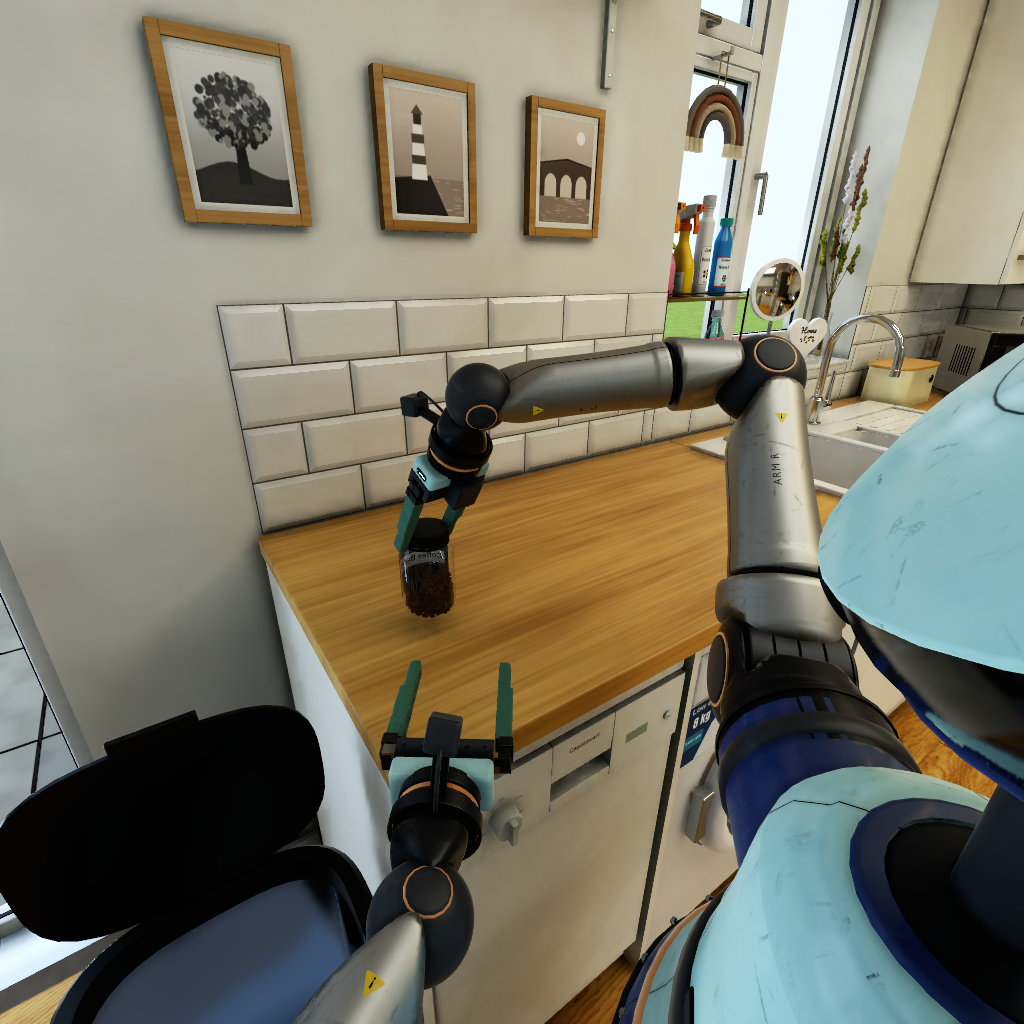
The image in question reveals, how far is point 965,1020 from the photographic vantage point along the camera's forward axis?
0.177 metres

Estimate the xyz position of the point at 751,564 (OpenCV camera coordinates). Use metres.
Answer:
(0.201, 0.044, 0.461)

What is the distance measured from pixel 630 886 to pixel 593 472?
0.853 m

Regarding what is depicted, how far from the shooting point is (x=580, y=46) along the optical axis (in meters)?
1.044

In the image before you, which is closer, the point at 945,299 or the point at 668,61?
the point at 668,61

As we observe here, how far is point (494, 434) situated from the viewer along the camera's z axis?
123.7 cm

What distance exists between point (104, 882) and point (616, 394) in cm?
74.1

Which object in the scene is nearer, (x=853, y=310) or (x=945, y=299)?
(x=853, y=310)

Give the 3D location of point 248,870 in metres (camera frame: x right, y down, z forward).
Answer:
(-0.333, 0.453, 0.692)

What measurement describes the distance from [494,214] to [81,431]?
800mm

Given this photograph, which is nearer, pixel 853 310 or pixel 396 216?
pixel 396 216

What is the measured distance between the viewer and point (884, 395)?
1.978 metres

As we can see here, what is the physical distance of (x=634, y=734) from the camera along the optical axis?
0.810 metres

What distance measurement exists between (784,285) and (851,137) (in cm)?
60.2

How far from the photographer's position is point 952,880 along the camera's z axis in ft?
0.692

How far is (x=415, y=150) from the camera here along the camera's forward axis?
0.929 meters

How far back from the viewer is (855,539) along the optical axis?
0.517 ft

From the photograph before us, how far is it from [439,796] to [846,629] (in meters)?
1.110

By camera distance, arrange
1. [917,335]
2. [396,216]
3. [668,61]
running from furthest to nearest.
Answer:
1. [917,335]
2. [668,61]
3. [396,216]

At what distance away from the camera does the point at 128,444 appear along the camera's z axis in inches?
33.77

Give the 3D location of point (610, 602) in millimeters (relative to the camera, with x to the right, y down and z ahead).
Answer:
(149, 136, 826)

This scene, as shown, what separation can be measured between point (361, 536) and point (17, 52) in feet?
2.506

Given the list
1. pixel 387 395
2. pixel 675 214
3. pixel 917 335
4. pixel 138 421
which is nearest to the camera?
pixel 138 421
